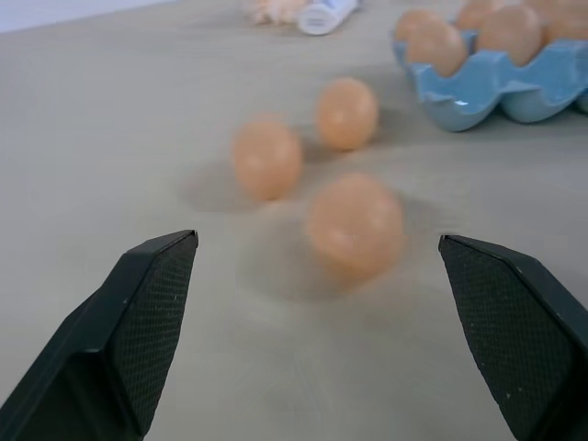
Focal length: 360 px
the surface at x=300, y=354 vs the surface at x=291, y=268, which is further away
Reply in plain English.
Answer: Given the surface at x=300, y=354 and the surface at x=291, y=268, the farther one from the lens is the surface at x=291, y=268.
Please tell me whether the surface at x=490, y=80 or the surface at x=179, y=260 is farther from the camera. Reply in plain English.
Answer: As for the surface at x=490, y=80 and the surface at x=179, y=260, the farther away is the surface at x=490, y=80.
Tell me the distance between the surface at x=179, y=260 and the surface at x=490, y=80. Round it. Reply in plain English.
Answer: Straight-line distance, the surface at x=179, y=260 to the surface at x=490, y=80: 23 cm.
